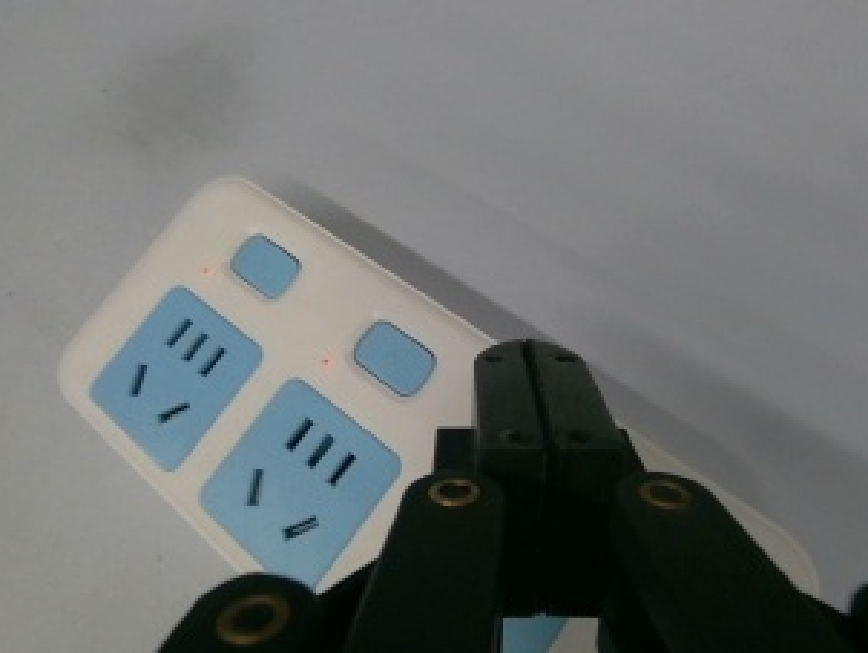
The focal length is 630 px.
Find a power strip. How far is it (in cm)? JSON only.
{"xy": [268, 372], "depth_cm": 13.9}
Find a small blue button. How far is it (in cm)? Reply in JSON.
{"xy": [398, 361], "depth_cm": 13.3}
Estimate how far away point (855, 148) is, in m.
0.155
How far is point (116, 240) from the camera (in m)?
0.198
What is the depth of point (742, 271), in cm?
15.2
